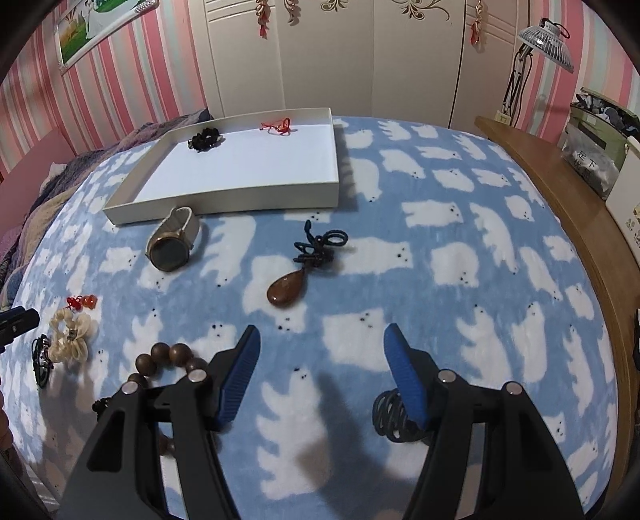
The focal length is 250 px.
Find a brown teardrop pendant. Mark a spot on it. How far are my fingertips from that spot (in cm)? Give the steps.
Where the fingertips would meet: pixel (322, 330), depth: about 12.9 cm
Brown teardrop pendant: pixel (285, 289), depth: about 19.2 cm
Ahead = object depth - fingertip depth = 19.2 - 12.9 = 6.3 cm
Right of the fingertips: about -2.9 cm
Down from the fingertips: about -1.5 cm
Total distance = sqrt(ahead^2 + right^2 + down^2) = sqrt(6.3^2 + (-2.9)^2 + (-1.5)^2) = 7.1 cm
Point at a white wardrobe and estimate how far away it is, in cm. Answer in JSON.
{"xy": [379, 58], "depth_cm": 74.8}
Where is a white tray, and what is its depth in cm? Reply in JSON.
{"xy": [256, 169], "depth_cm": 30.8}
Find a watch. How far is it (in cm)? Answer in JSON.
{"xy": [170, 246], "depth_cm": 20.2}
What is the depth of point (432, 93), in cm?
83.4
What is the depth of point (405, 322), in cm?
18.0
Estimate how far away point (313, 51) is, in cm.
74.2
